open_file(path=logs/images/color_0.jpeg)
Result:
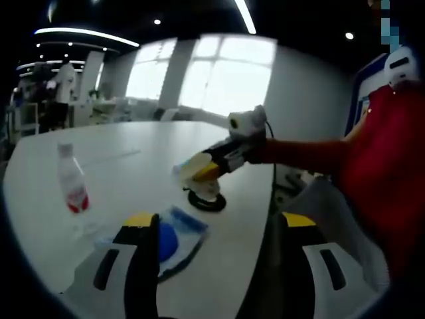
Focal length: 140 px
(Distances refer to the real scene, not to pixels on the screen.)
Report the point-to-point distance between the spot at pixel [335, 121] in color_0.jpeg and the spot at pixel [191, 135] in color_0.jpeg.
About 2.37m.
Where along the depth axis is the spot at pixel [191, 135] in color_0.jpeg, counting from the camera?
About 1.09m.
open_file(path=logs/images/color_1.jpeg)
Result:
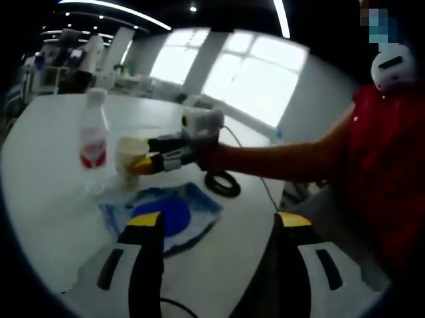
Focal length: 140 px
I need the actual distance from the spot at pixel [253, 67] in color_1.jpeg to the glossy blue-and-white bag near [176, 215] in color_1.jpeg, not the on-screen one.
About 2.83m.
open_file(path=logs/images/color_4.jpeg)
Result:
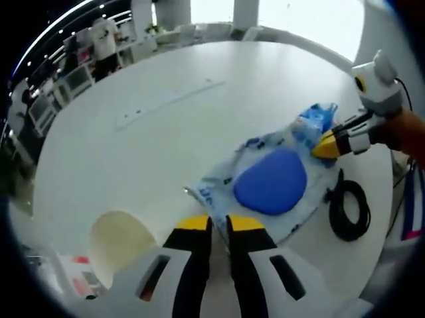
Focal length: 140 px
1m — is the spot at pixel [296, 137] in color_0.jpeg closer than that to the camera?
Nope.
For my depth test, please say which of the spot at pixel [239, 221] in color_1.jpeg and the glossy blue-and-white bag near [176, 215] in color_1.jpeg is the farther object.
The spot at pixel [239, 221] in color_1.jpeg.
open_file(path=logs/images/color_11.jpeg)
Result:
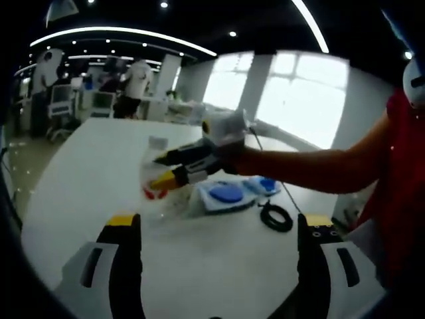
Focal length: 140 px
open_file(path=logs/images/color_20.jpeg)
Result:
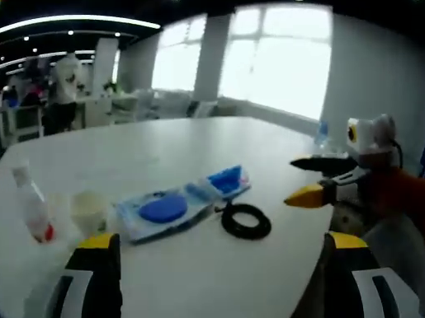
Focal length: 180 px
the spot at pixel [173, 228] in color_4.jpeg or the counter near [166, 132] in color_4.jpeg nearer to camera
The spot at pixel [173, 228] in color_4.jpeg.
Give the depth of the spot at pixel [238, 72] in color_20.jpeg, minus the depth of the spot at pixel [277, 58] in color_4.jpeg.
2.07m.
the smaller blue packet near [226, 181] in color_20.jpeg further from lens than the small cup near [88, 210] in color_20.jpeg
Yep.
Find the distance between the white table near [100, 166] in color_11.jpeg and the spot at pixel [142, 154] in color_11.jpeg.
About 0.19m.
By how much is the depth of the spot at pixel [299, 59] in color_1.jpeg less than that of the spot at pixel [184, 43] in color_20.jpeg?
1.44m.
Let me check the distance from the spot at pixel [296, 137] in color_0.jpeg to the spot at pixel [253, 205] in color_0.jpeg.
About 2.14m.
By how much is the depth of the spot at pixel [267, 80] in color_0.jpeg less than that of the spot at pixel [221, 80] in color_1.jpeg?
0.53m.
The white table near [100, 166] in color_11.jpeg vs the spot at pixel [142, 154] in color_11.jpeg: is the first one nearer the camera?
Yep.
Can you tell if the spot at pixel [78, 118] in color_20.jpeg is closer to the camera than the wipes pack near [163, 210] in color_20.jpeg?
Nope.
